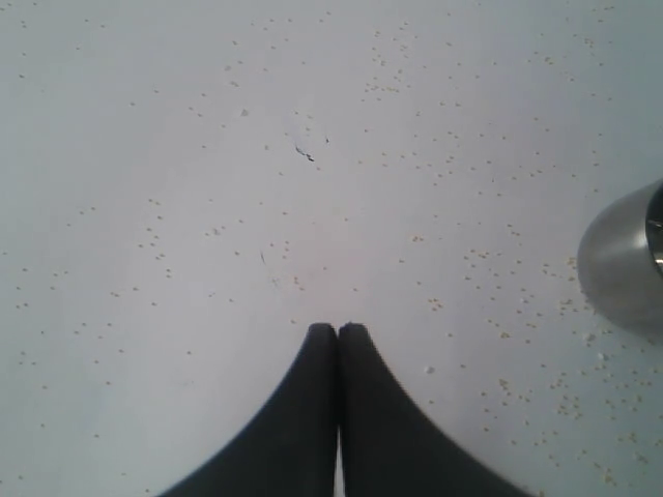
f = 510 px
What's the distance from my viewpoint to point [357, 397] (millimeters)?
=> It's about 85 mm away.
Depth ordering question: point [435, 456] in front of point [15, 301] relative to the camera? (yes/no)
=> Yes.
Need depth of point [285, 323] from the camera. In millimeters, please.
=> Point [285, 323] sits about 290 mm away.
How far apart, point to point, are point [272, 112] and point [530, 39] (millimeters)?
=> About 174 mm, straight-line.
